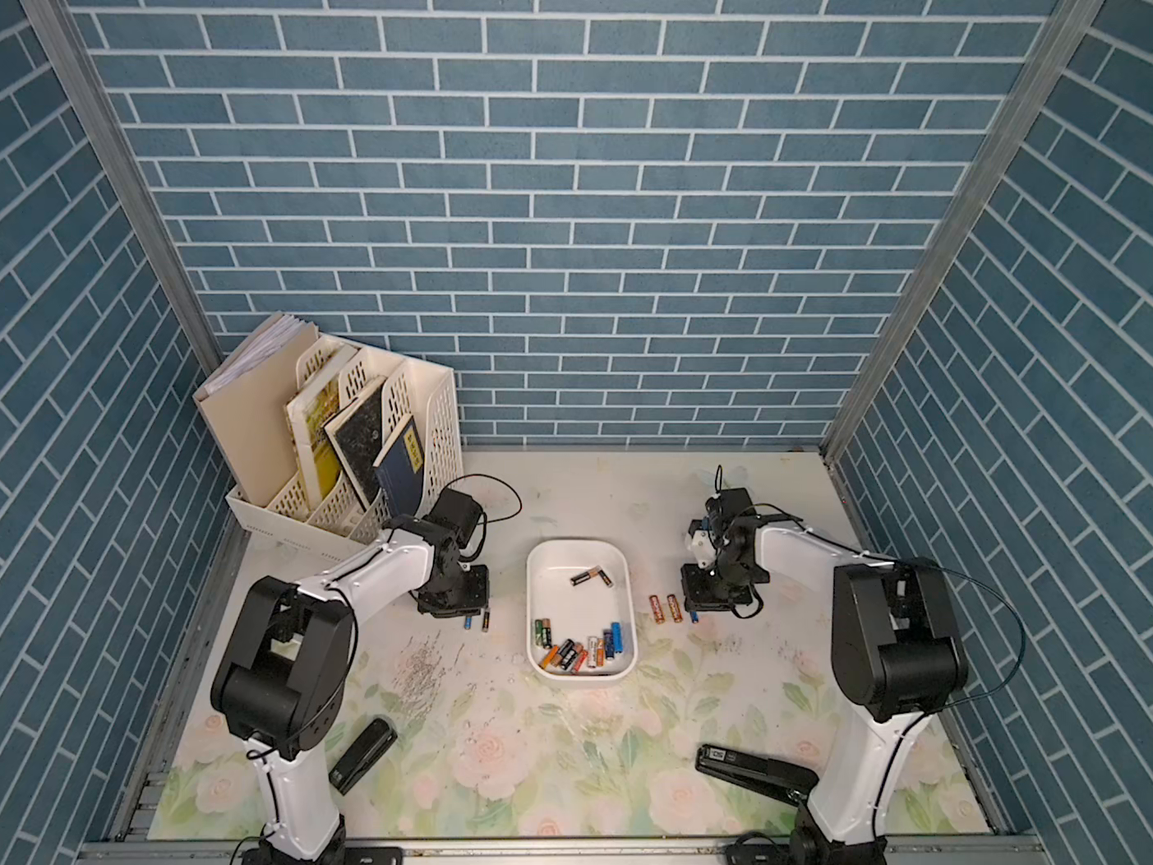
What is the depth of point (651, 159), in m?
0.846
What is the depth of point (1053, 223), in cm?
75.5
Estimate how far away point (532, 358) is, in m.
1.099
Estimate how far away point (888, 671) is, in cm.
53.0
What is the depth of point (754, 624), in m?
0.991
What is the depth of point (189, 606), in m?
1.044
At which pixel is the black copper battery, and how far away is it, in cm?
(580, 577), 102.8 cm
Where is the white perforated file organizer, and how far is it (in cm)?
(374, 429), 101.8 cm
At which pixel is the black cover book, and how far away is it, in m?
(355, 434), 0.993 m
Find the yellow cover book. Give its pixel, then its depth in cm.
(317, 460), 99.6 cm
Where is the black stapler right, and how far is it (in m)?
(788, 780), 0.800 m
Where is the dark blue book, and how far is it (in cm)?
(403, 466), 105.5 cm
